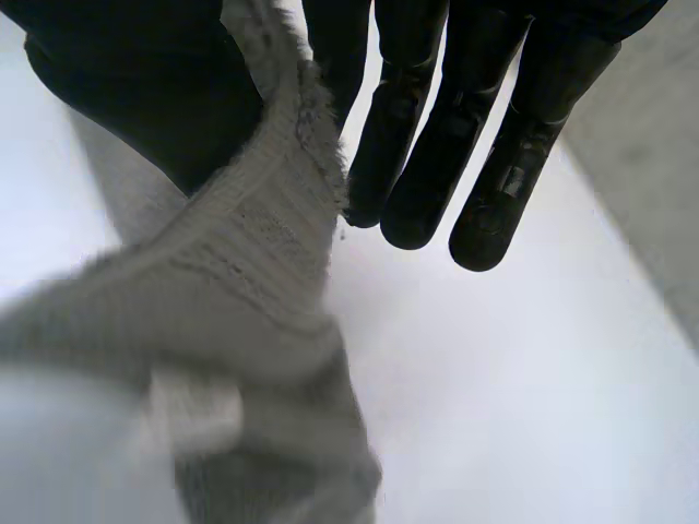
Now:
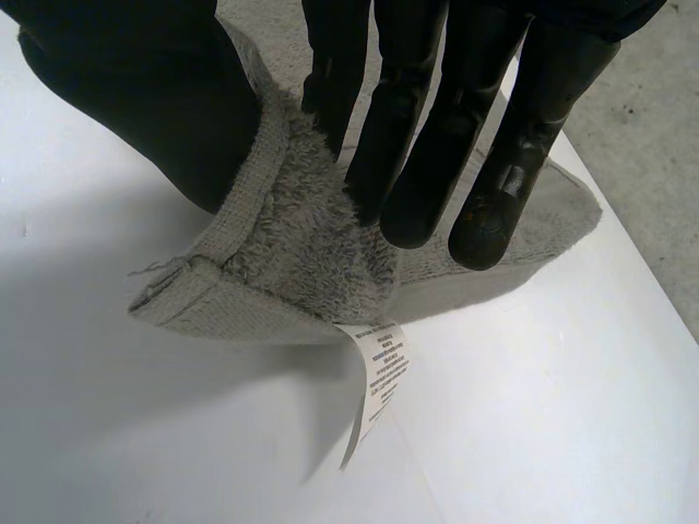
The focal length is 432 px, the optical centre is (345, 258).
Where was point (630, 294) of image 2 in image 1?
[632, 326]
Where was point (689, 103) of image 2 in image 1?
[696, 146]
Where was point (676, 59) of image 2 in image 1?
[682, 105]
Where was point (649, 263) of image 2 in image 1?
[661, 292]
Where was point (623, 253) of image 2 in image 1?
[630, 286]
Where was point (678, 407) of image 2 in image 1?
[670, 432]
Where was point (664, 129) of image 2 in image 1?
[672, 169]
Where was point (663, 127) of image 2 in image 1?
[671, 167]
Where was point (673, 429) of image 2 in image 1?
[660, 453]
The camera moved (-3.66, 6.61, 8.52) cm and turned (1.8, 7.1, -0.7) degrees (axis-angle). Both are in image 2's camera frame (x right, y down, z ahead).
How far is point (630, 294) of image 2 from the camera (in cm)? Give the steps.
Same point in image 1: (632, 326)
Lens distortion: small
Without the rotation = (632, 326) rotated by (-1.8, -7.1, 0.7) degrees = (561, 338)
Parallax in x = 561 - 630 = -69 px
Pixels from centre = 561 - 345 = 216 px
Depth = (focal length × move right - pixels from centre × move ahead) / parallax = (432 × (-3.66) - 216 × 8.52) / (-69) = (-1581.12 - 1840.32) / (-69) = -3421.44 / (-69) = 49.6 cm
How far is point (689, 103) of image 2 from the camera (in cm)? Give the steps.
Same point in image 1: (696, 146)
Lens distortion: small
Without the rotation = (696, 146) rotated by (-1.8, -7.1, 0.7) degrees = (614, 173)
Parallax in x = 614 - 689 = -75 px
Pixels from centre = 614 - 345 = 269 px
Depth = (focal length × move right - pixels from centre × move ahead) / parallax = (432 × (-3.66) - 269 × 8.52) / (-75) = (-1581.12 - 2291.88) / (-75) = -3873 / (-75) = 51.6 cm
